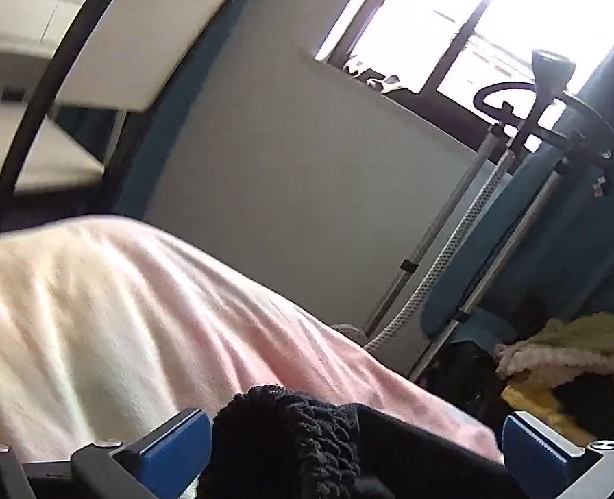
Depth of pixel column 70, row 160 from the viewer? Answer: 111 cm
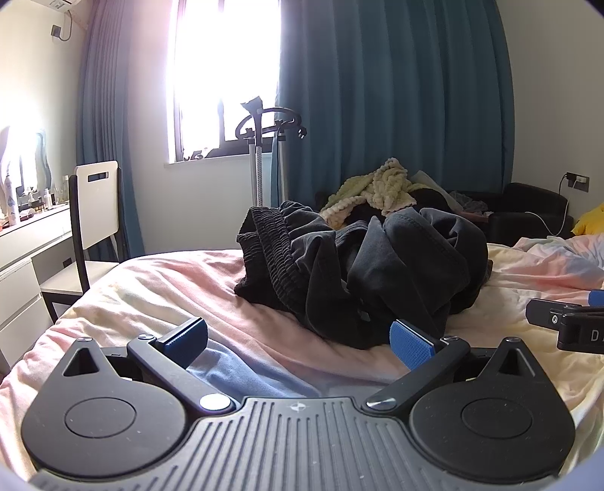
Depth of pixel column 351, row 27 from the viewer? Answer: 129 cm
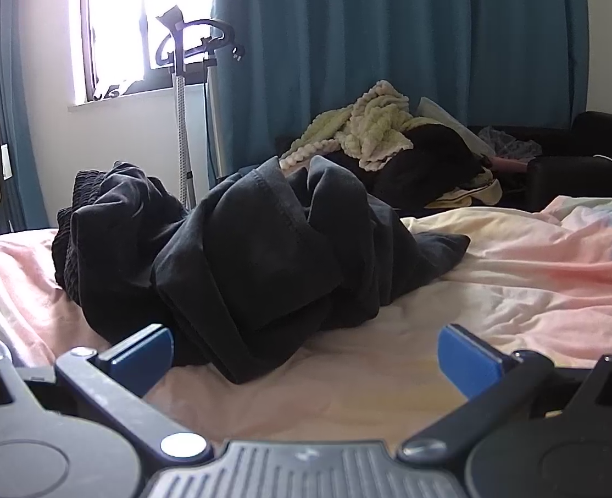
Depth of pixel column 252, row 11 from the viewer? Answer: 139 cm
